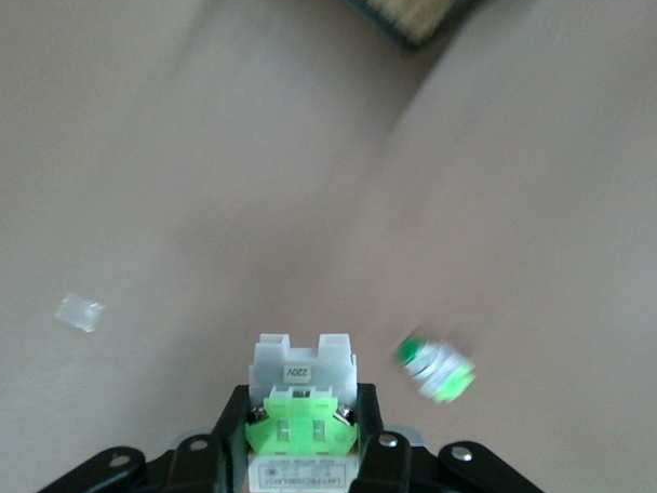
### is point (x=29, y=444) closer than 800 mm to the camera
Yes.

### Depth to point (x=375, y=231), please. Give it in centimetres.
That's 35.9 cm.

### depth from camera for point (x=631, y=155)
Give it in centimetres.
I'd estimate 37.9 cm.

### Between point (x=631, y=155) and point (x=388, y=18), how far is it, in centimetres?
Estimated: 25.6 cm.

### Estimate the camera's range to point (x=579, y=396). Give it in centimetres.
It's 42.9 cm away.

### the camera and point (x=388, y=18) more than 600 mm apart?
No.

